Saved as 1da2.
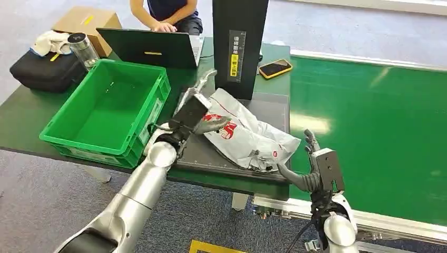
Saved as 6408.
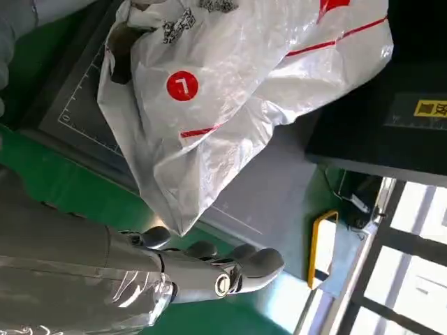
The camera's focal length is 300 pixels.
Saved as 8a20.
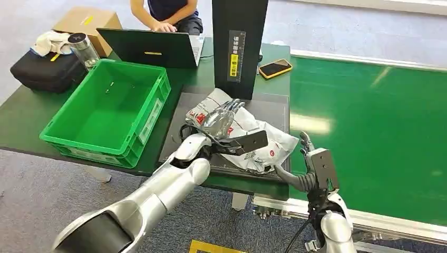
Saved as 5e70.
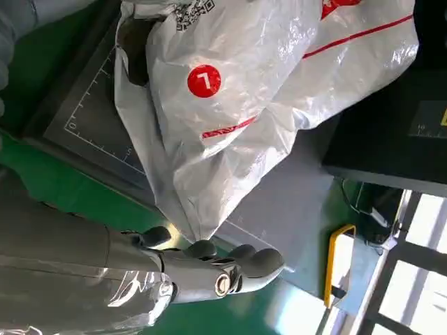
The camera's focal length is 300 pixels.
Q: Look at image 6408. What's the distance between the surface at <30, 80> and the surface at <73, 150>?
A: Around 5.8 centimeters.
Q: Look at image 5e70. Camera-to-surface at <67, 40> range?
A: About 20.2 centimeters.
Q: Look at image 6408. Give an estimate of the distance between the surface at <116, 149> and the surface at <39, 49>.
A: I get 8.8 centimeters.
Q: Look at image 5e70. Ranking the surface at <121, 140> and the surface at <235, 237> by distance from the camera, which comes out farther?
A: The surface at <235, 237> is further.
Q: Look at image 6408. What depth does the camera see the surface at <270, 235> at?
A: Its depth is about 39.1 centimeters.
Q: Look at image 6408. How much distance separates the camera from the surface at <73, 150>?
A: Its depth is about 20.8 centimeters.
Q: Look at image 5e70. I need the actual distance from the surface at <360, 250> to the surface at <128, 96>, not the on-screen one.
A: I get 54.0 centimeters.
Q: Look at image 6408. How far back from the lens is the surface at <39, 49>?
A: The depth is 20.6 centimeters.
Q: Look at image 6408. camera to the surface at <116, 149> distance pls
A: 22.7 centimeters.
